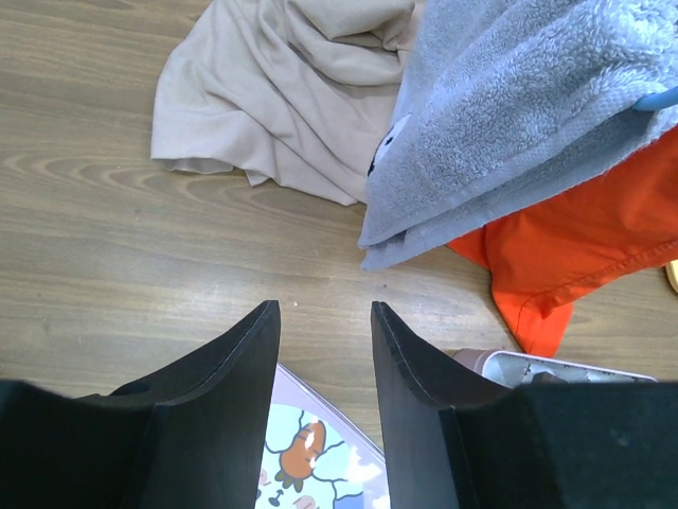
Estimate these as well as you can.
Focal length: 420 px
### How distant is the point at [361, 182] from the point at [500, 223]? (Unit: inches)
5.1 inches.

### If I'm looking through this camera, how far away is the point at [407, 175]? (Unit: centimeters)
18.7 centimeters.

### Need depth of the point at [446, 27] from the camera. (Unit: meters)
0.260 meters.

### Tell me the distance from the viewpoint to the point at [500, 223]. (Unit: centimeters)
36.5 centimeters.

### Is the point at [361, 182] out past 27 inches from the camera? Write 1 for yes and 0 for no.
0

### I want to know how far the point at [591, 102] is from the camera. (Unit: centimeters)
10.3 centimeters.

